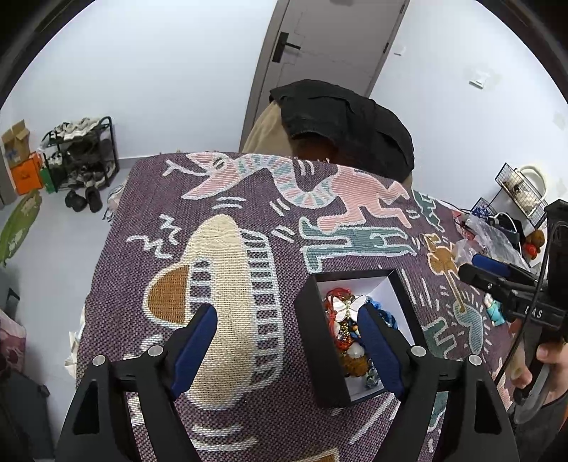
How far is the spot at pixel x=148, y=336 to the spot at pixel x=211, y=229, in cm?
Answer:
A string stretched from the spot at pixel x=148, y=336 to the spot at pixel x=211, y=229 would measure 14.9 cm.
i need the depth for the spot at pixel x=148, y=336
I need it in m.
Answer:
The depth of the spot at pixel x=148, y=336 is 0.161 m.
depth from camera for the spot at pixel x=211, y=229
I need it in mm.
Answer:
From where the picture was taken, the spot at pixel x=211, y=229 is about 262 mm away.
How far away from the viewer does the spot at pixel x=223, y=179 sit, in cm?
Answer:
The depth of the spot at pixel x=223, y=179 is 32.3 cm.
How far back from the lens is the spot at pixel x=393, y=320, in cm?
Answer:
The z-distance from the camera to the spot at pixel x=393, y=320 is 20.0 cm.
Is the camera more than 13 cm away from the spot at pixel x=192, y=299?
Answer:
Yes.
